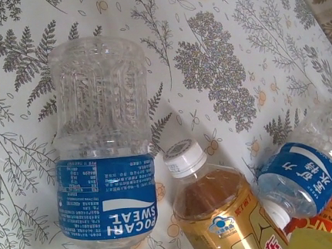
Question: Compute the distance along the gripper's forward axis from the finger tips to the Pocari Sweat bottle seen at (105, 181). Answer in a sentence.
Answer: The forward distance from the fingertips along the tool axis to the Pocari Sweat bottle seen at (105, 181) is 6.9 cm.

Question: Is the Pocari Sweat bottle seen at (105, 181) left or right of the gripper, and by how much? Answer in a sentence.
Answer: Measured sideways from the fingers, the position of the Pocari Sweat bottle seen at (105, 181) is 1.7 cm to the left.

